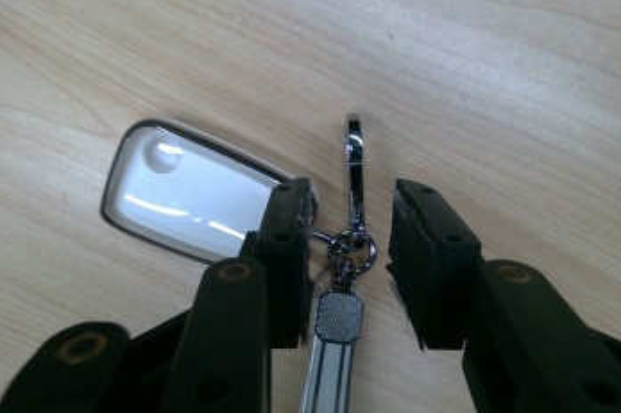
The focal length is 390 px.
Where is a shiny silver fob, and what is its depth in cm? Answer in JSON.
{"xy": [185, 199], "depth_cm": 13.0}
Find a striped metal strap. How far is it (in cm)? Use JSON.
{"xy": [331, 351], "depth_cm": 11.9}
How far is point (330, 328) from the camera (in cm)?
12.0
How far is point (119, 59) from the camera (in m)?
0.134
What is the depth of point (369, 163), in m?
0.139
